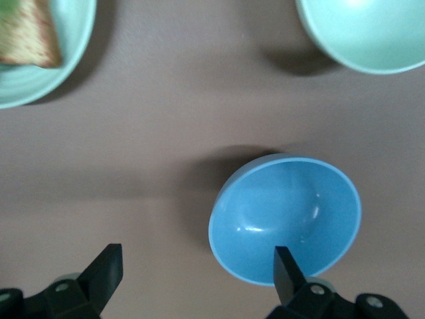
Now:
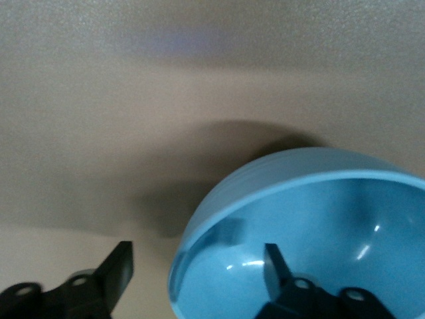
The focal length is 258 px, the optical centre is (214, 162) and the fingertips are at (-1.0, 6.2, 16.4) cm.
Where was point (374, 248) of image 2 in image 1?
[322, 207]
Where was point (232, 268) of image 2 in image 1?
[240, 230]
